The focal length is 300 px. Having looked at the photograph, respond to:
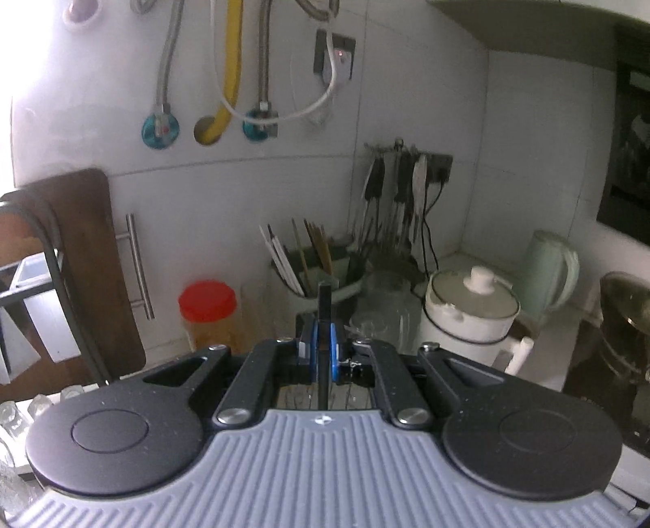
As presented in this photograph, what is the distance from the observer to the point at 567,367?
52.6 cm

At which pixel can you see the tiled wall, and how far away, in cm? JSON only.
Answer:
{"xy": [243, 195], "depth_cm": 49.0}

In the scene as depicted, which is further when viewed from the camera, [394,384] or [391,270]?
[391,270]

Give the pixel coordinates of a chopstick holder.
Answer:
(325, 276)

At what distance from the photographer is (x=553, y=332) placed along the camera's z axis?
659 millimetres

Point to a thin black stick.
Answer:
[323, 317]

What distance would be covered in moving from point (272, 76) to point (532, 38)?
0.79 m

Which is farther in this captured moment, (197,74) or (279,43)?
(279,43)

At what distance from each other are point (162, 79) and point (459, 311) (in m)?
0.54

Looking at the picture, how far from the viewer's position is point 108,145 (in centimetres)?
32.0

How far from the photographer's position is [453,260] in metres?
1.04

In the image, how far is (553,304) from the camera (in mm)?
624

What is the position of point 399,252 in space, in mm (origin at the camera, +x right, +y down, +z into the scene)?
(168, -8, 679)

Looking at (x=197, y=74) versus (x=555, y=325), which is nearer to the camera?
(x=197, y=74)

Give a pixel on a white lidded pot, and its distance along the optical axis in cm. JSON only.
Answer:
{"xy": [466, 320], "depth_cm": 42.4}

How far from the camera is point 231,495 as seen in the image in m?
0.04

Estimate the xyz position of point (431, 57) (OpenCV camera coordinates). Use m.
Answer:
(0.280, -0.519, 0.640)

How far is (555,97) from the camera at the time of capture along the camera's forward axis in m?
0.68

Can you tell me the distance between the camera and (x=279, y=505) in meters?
0.04

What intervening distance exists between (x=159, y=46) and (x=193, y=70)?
6.8cm

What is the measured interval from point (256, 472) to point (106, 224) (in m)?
0.41
